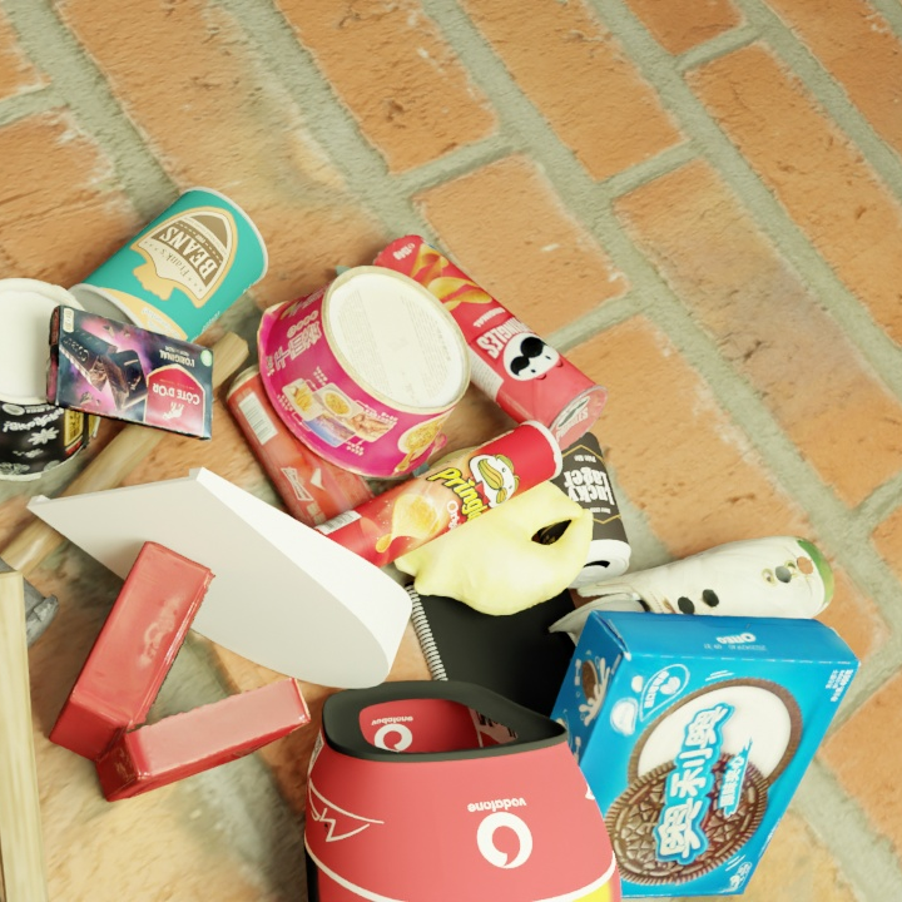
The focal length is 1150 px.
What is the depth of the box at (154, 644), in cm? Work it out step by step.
Edge pixels: (144, 543), (291, 731)
Actual size across the view ≈ 16.5 cm
Size in pixels = √((291 − 144)² + (731 − 543)²) = 239 px
Depth = focal length × actual size ÷ size in pixels = 1150 × 16.5 ÷ 239 = 79.4 cm
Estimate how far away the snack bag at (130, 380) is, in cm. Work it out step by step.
Edge pixels: (50, 352), (212, 393)
Actual size across the view ≈ 12.4 cm
Size in pixels = √((212 − 50)² + (393 − 352)²) = 167 px
Depth = focal length × actual size ÷ size in pixels = 1150 × 12.4 ÷ 167 = 85.4 cm
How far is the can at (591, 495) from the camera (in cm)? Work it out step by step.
Edge pixels: (579, 438), (604, 580)
Actual size across the view ≈ 12.5 cm
Size in pixels = √((604 − 579)² + (580 − 438)²) = 144 px
Depth = focal length × actual size ÷ size in pixels = 1150 × 12.5 ÷ 144 = 99.8 cm
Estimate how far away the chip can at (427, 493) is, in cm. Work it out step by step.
Edge pixels: (344, 548), (556, 438)
Actual size across the view ≈ 18.6 cm
Size in pixels = √((556 − 344)² + (548 − 438)²) = 239 px
Depth = focal length × actual size ÷ size in pixels = 1150 × 18.6 ÷ 239 = 89.5 cm
